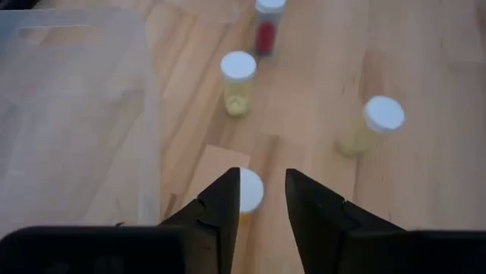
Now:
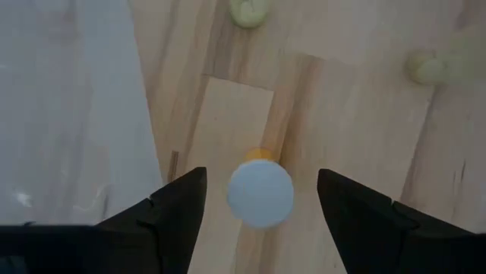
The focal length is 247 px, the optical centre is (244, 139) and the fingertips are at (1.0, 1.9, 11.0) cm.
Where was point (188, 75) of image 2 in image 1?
[192, 142]
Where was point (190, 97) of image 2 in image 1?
[192, 156]
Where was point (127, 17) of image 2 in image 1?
[158, 106]
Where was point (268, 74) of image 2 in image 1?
[247, 145]
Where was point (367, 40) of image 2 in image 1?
[311, 129]
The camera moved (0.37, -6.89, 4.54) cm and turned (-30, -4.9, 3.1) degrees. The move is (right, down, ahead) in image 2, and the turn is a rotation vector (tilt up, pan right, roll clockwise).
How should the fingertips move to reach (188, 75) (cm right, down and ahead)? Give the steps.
Match in image 1: (192, 142)
Lens distortion: small
Without the rotation = (192, 142) rotated by (30, 4.9, -3.1) degrees = (205, 4)
Shift in y = 4 - 75 = -71 px
Pixels from centre = 4 - 139 = -135 px
Depth = (focal length · move down - pixels from centre · move ahead) / shift = (247 · (-6.89) - (-135) · 4.54) / (-71) = (-1701.83 - (-612.9)) / (-71) = -1088.93 / (-71) = 15.3 cm
Right of the camera = (x - centre x) · depth / focal length = (188 - 244) · 15.3 / 247 = -3.5 cm
Down from the camera = (y - centre y) · depth / focal length = (75 - 139) · 15.3 / 247 = -4.0 cm
Offset = (right, down, depth) - fingertips = (-3.5, -4.0, 15.3) - (1.0, 1.9, 11.0) = (-4.5, -5.9, 4.3) cm
Between the fingers? no
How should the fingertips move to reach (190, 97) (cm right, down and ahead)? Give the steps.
Match in image 1: (192, 156)
Lens distortion: small
Without the rotation = (192, 156) rotated by (30, 4.9, -3.1) degrees = (207, 22)
Shift in y = 22 - 97 = -75 px
Pixels from centre = 22 - 139 = -117 px
Depth = (focal length · move down - pixels from centre · move ahead) / shift = (247 · (-6.89) - (-117) · 4.54) / (-75) = (-1701.83 - (-531.18)) / (-75) = -1170.65 / (-75) = 15.6 cm
Right of the camera = (x - centre x) · depth / focal length = (190 - 244) · 15.6 / 247 = -3.4 cm
Down from the camera = (y - centre y) · depth / focal length = (97 - 139) · 15.6 / 247 = -2.7 cm
Offset = (right, down, depth) - fingertips = (-3.4, -2.7, 15.6) - (1.0, 1.9, 11.0) = (-4.4, -4.6, 4.6) cm
Between the fingers? no
